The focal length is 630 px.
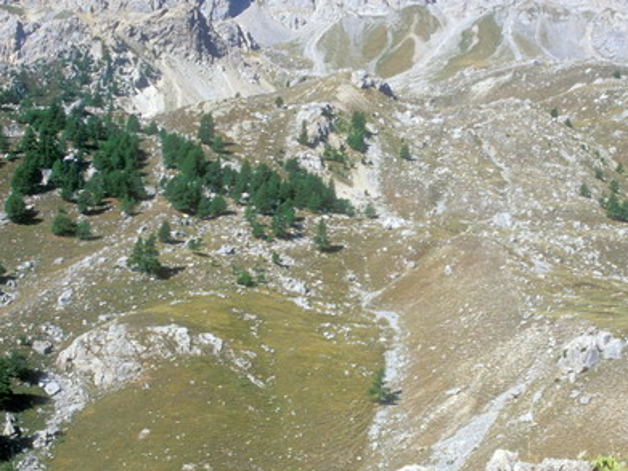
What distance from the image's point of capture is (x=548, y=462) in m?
20.2

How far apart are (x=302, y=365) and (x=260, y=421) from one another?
34.4ft

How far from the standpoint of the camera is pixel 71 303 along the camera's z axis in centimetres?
7579

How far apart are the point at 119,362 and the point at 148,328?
4.55 m

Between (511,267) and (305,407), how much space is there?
104 feet

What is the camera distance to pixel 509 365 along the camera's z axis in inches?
2084

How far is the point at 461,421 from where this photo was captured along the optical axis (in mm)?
47946

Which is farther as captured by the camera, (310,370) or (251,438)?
(310,370)

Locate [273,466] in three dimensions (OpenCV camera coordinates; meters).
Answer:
(-2.94, 18.43, 50.97)

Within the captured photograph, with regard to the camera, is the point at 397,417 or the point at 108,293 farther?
the point at 108,293

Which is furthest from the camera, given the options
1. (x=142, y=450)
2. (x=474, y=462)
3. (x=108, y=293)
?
(x=108, y=293)

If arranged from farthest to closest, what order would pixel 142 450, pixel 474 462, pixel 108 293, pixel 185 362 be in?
pixel 108 293 > pixel 185 362 > pixel 142 450 > pixel 474 462

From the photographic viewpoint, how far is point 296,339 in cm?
7292

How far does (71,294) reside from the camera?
77.1 metres

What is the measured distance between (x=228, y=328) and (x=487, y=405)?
32414 millimetres

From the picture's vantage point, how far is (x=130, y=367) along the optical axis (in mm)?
63775

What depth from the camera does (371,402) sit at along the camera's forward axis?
59205mm

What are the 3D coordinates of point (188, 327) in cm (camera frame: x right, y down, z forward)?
(-1278, 969, 6856)

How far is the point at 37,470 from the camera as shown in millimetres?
53056

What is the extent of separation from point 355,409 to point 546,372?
18.6 metres

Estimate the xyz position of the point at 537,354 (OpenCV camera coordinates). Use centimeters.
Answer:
(1938, 1038, 5211)

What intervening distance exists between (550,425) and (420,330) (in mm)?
31476
